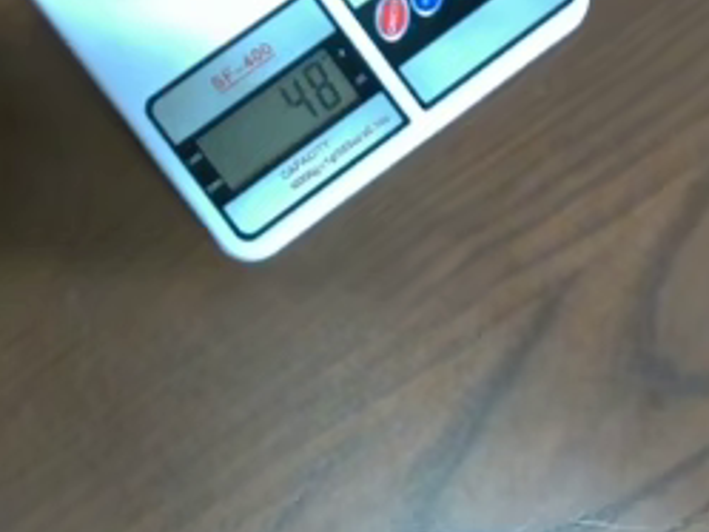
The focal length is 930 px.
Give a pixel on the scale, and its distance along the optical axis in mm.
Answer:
(300, 86), 299 mm

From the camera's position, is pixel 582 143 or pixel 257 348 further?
pixel 582 143

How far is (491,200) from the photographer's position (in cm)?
31.7

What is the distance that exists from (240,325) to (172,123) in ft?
0.225

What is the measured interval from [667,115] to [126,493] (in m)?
0.223

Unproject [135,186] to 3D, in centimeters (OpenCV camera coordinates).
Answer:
(-7.4, -2.7, 30.6)

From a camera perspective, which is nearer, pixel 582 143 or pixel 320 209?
pixel 320 209

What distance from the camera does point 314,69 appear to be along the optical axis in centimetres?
30.0

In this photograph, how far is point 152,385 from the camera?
0.976 ft

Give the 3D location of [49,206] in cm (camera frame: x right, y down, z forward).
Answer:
(-10.1, -2.0, 30.3)

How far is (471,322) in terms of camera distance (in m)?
0.310

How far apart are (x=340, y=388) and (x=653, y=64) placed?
15.7cm

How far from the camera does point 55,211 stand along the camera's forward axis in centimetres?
30.3

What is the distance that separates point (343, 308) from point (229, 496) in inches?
2.80

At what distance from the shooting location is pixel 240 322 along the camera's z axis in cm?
30.3

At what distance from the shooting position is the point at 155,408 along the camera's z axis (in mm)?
296

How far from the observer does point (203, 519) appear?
0.293 metres
